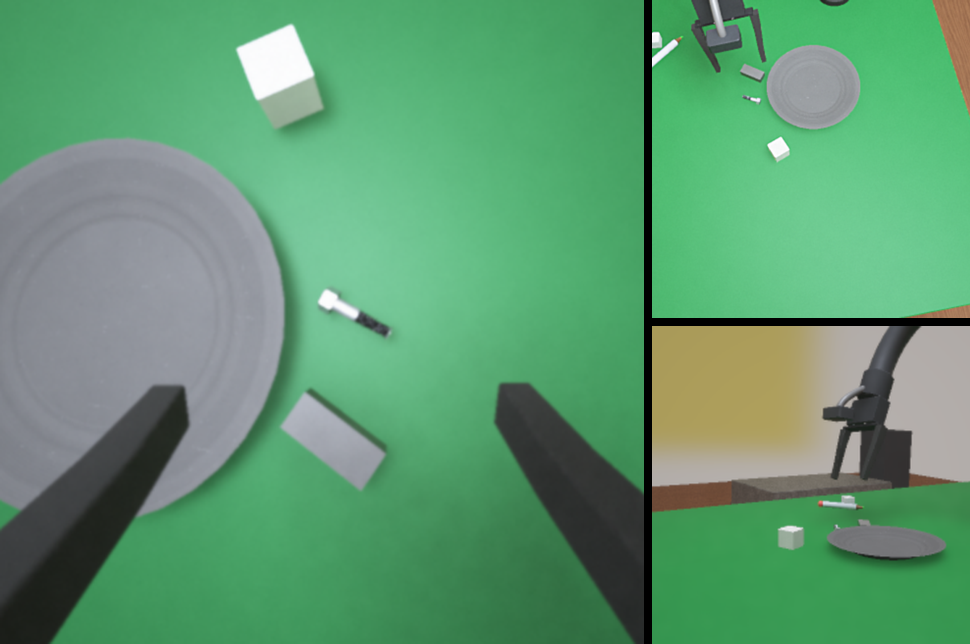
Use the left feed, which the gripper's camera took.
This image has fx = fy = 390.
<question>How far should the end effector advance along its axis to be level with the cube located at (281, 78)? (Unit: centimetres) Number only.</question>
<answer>13.0</answer>
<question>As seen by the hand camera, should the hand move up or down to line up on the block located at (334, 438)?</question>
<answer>down</answer>
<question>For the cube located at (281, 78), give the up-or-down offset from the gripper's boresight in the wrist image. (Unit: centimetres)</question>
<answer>up 10.7</answer>
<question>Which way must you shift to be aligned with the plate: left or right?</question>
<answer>left</answer>
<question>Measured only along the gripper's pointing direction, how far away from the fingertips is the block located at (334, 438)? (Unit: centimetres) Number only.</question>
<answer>6.9</answer>
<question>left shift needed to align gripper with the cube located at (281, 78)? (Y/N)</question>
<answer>Y</answer>
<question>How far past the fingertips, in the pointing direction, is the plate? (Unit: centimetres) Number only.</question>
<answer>11.9</answer>
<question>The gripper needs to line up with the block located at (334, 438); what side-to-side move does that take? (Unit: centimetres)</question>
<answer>left 0.5</answer>
